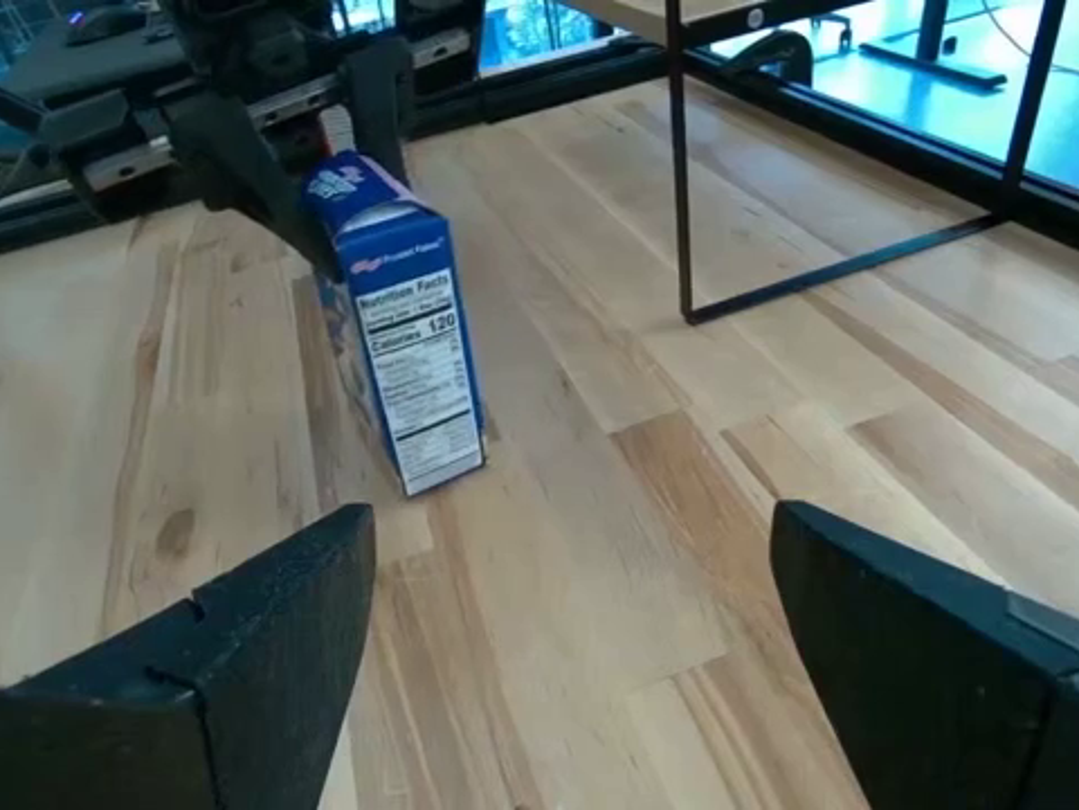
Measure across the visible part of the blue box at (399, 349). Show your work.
True size ≈ 13.6 cm
Endpoints: (365, 159), (425, 488)
Apparent size = √((425 - 365)² + (488 - 159)²) = 334 px
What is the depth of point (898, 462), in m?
0.292
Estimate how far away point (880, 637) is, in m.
0.079
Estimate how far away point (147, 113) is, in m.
0.274
